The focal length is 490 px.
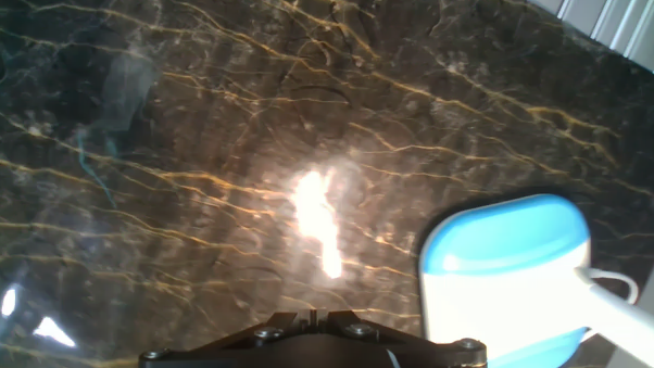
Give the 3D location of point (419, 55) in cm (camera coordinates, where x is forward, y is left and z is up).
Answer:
(36.9, -7.0, 9.6)

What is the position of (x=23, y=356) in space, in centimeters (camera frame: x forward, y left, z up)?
(33.8, 21.0, -11.9)

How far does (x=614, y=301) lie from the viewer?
0.375m

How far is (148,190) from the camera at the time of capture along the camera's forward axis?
337mm

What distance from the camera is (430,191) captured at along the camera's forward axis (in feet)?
1.310

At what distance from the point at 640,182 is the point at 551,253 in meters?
0.130

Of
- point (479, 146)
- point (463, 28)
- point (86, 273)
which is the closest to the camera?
point (86, 273)

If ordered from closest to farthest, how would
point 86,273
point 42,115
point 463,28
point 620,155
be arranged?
1. point 42,115
2. point 86,273
3. point 463,28
4. point 620,155

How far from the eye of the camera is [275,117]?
350 millimetres

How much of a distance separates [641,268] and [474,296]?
20.7 centimetres

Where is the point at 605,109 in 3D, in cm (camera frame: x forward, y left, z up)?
(42.9, -24.1, 6.5)

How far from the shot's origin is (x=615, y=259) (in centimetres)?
47.3

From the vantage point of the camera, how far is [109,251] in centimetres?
33.9

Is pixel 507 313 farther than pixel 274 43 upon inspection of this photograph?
Yes

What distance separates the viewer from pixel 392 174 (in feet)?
1.266

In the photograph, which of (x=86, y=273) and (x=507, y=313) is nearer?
(x=86, y=273)

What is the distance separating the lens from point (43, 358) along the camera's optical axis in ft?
1.125

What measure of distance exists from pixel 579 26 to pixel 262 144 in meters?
0.277

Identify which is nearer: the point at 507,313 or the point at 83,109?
the point at 83,109

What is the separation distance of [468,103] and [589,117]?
0.119 meters

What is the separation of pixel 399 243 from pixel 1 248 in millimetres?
284

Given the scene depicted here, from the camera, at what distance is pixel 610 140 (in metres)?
0.437

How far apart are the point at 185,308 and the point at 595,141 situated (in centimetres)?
37.1
